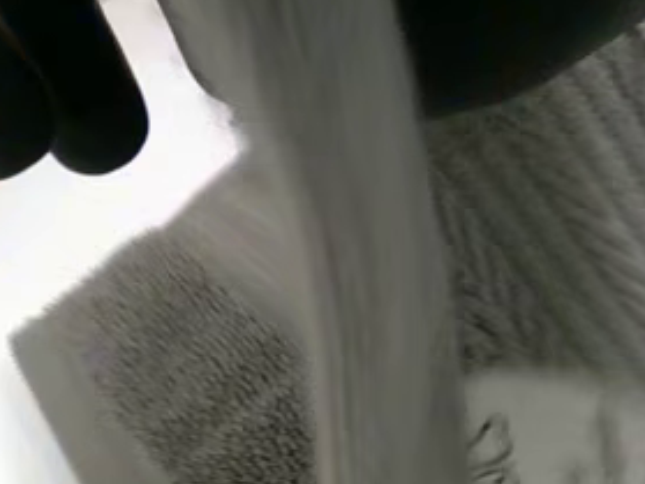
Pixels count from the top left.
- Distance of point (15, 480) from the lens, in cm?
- 28.0 cm
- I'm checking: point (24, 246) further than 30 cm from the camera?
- Yes
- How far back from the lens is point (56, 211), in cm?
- 40.7 cm
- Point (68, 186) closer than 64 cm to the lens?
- Yes
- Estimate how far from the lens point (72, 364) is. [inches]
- 12.3 in
